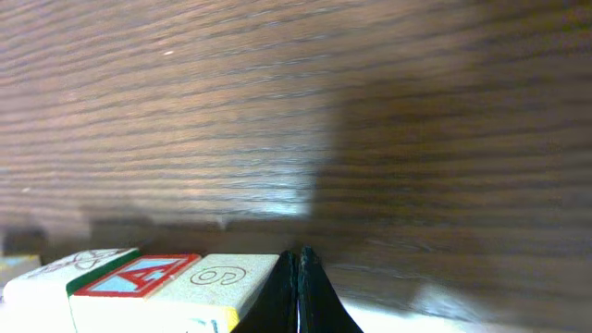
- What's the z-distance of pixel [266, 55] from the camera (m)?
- around 0.091 m
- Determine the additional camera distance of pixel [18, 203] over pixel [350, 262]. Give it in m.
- around 0.045 m
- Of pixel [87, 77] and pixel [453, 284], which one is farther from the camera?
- pixel [87, 77]
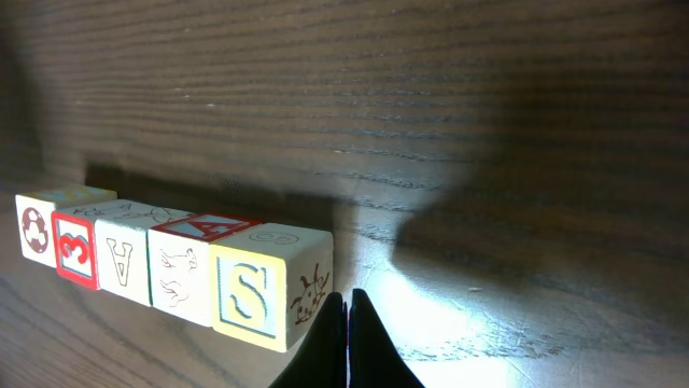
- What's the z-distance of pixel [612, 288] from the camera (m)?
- around 0.091 m
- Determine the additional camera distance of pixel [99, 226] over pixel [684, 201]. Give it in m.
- around 0.048 m
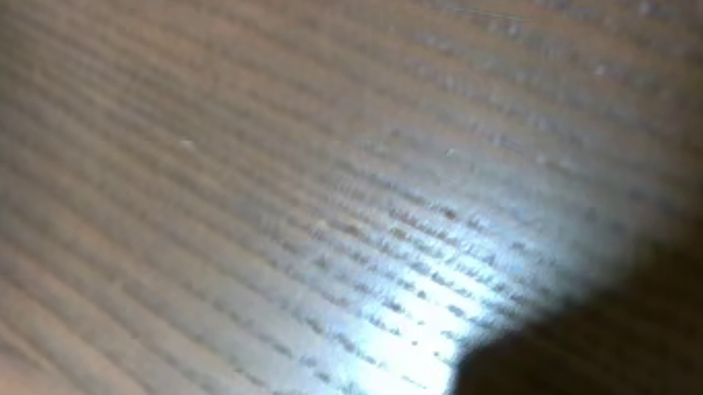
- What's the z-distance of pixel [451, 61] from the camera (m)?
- around 0.100 m
